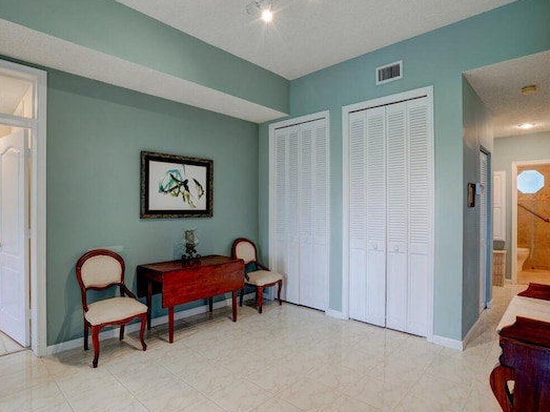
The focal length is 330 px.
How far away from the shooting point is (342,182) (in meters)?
3.79

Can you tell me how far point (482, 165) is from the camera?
12.7ft

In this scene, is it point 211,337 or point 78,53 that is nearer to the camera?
point 78,53

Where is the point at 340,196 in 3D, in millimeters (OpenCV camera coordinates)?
(767, -116, 3828)

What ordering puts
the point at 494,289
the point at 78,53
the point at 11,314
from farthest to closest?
the point at 494,289, the point at 11,314, the point at 78,53

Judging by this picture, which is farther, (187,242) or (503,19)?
(187,242)

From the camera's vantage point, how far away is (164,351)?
9.80 ft

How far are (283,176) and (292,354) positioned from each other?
2.34 meters

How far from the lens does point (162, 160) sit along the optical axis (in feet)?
12.1

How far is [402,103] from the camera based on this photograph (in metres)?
3.34

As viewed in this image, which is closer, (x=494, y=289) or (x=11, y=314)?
(x=11, y=314)

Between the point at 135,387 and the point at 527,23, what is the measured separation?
412 cm

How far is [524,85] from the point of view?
324 cm

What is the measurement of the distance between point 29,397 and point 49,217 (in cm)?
142

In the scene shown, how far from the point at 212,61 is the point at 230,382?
2.99 meters

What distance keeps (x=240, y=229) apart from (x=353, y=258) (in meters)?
1.63

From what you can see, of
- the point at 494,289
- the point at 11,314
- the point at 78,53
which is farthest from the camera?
the point at 494,289

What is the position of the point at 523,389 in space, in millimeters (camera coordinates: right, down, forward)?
(1012, 747, 1304)

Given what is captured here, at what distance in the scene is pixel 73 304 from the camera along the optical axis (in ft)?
10.1

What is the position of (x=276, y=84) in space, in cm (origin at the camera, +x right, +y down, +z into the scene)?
(2, -153, 416)

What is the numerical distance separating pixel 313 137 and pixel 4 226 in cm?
339

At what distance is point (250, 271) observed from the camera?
4624 mm

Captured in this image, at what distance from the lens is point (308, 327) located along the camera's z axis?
3558 mm
